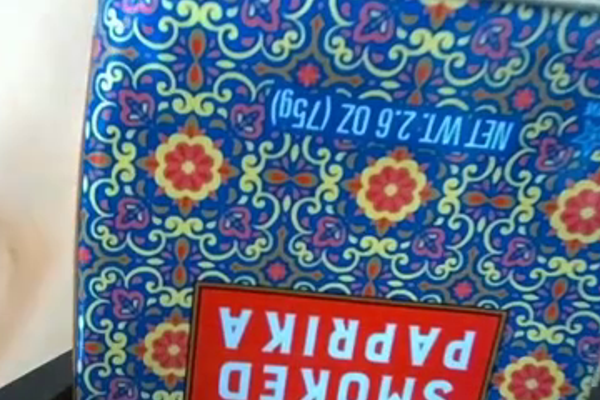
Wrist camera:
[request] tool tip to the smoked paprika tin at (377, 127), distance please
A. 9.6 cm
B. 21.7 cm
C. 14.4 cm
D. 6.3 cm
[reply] D.
